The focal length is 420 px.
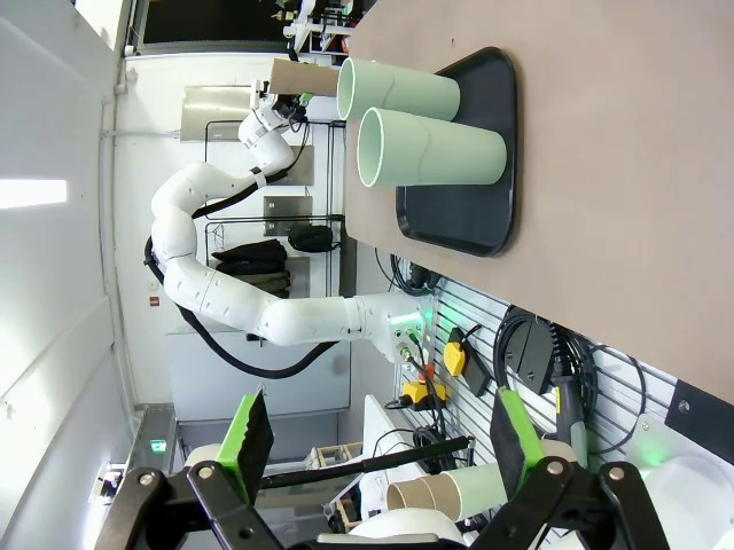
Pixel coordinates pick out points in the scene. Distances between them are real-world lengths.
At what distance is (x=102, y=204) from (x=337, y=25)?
2.783m

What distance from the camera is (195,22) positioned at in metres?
3.719

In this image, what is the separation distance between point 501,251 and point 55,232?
3256mm

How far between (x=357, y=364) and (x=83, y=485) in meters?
2.979

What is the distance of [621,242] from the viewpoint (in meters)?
0.311

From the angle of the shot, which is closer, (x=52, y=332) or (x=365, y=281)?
(x=52, y=332)

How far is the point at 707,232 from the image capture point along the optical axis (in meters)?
0.227

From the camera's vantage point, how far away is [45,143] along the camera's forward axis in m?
2.205

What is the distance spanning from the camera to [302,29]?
114.31 inches

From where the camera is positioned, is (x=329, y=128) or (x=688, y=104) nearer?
(x=688, y=104)

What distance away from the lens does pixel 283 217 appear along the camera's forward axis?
4.288 m

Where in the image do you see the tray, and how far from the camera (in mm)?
(459, 215), 570 mm

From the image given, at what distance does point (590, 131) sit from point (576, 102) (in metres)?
0.035

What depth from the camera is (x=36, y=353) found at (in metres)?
2.104

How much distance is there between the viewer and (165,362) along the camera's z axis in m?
4.243

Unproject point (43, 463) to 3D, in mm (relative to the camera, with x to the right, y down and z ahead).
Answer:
(-2095, 1147, 1910)

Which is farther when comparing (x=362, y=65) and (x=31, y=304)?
(x=31, y=304)

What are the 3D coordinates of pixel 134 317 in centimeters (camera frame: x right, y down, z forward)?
(-254.7, 35.4, 405.0)
